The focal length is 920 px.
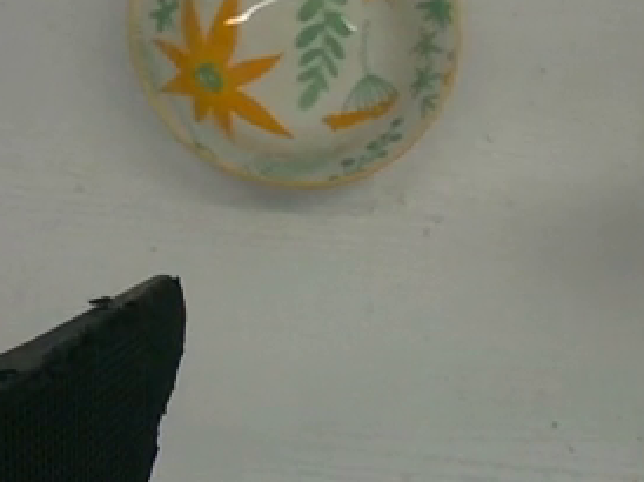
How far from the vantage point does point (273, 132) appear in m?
0.374

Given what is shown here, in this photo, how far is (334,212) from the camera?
0.393m

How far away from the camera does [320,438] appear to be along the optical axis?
15.33 inches

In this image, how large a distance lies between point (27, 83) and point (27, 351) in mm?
291

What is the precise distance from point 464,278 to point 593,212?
0.067 meters

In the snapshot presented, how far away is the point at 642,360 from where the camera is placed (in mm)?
398

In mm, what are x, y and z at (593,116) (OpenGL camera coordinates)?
(123, 56, -401)

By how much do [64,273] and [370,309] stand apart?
12.1 centimetres

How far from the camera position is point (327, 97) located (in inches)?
14.88

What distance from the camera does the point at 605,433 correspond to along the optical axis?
0.396m

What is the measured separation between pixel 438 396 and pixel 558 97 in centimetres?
14.2

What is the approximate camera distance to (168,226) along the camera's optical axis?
1.279ft

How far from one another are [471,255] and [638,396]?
0.099 metres

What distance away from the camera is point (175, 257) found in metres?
0.390

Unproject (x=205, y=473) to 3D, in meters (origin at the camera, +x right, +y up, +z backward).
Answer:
(-0.044, -0.092, -0.387)

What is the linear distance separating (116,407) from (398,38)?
0.262 metres

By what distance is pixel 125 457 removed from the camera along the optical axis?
137 mm

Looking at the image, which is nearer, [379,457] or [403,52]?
[403,52]

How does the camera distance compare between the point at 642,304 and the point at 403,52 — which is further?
the point at 642,304

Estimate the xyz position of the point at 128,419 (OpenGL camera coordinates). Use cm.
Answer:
(-2.6, -2.5, -13.7)
